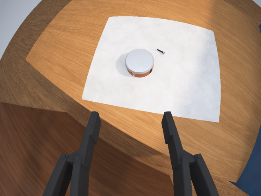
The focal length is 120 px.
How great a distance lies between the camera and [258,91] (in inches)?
10.59

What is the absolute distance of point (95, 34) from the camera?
401 millimetres

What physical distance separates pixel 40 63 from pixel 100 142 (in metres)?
0.768

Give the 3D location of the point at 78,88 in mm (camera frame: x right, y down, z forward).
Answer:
(-177, -31, 366)

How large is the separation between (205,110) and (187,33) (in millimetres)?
287

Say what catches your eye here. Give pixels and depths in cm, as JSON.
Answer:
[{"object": "bolt", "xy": [161, 51], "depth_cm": 34.4}, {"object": "can", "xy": [139, 63], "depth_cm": 31.5}]

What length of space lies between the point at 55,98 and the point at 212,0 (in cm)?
169.3

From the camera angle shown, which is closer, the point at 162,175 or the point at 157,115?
the point at 157,115

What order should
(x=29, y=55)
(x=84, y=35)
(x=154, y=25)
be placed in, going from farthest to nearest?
(x=29, y=55) > (x=84, y=35) > (x=154, y=25)

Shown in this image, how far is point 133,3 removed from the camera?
41.5cm

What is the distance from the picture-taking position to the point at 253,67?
0.945 ft

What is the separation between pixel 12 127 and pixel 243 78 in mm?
1040

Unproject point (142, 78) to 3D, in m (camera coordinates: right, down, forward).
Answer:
(0.035, -0.058, 0.342)

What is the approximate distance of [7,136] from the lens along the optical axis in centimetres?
27.3

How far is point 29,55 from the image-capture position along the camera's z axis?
46.2 cm

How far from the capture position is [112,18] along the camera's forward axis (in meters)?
0.408

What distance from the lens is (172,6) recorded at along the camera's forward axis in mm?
387
